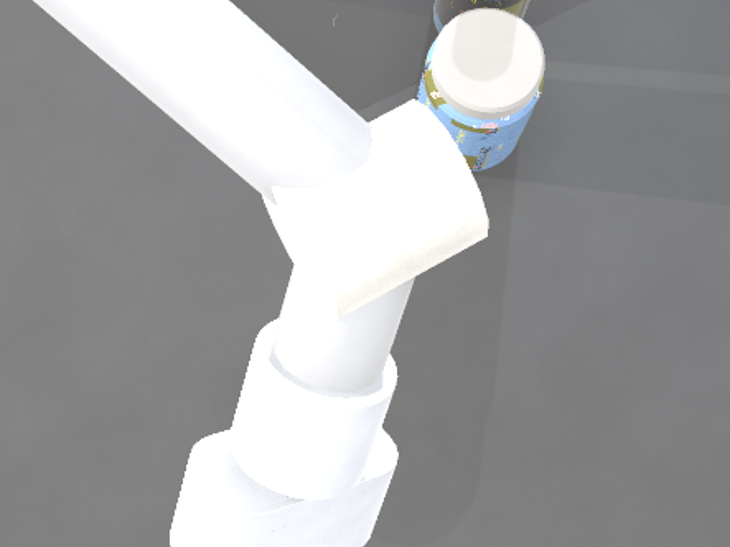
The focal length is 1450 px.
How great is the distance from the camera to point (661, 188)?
0.88 m

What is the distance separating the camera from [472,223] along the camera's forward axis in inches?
20.64

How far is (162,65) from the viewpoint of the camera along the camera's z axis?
1.624 feet

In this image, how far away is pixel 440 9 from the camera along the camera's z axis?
87.4 centimetres

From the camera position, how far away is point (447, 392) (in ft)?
2.78

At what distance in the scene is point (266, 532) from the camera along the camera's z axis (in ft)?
1.91

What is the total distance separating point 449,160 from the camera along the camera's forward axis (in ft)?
1.69

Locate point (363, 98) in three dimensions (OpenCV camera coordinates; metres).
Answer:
(-0.001, -0.107, 0.887)

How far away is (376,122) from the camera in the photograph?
20.91 inches

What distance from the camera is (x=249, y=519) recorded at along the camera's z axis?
0.57m
